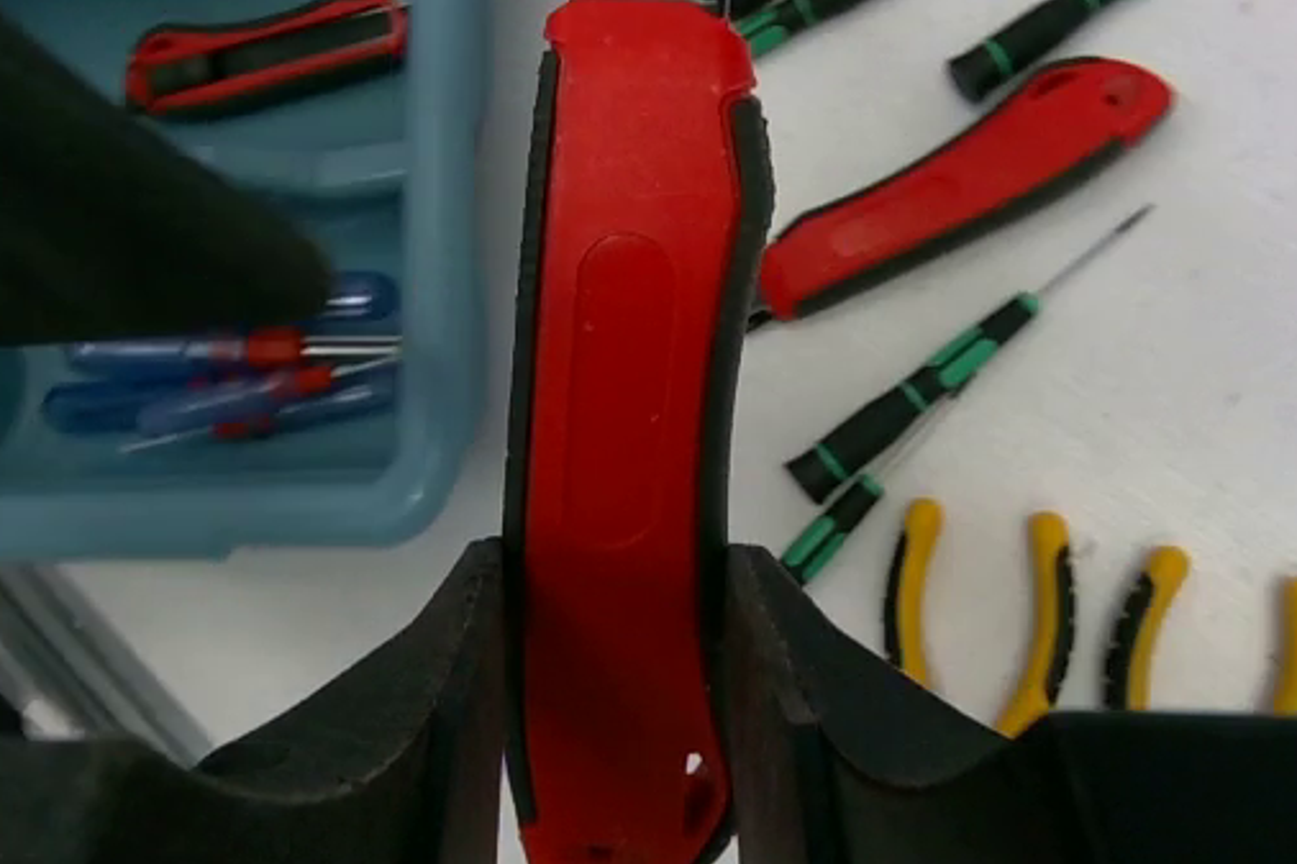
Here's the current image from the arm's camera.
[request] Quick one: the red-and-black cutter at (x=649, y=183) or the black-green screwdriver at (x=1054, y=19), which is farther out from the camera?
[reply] The black-green screwdriver.
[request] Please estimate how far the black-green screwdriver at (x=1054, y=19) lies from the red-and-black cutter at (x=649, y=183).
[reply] About 0.270 m.
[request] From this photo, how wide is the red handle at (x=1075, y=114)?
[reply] About 0.031 m.
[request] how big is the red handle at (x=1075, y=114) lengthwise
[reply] About 0.141 m.
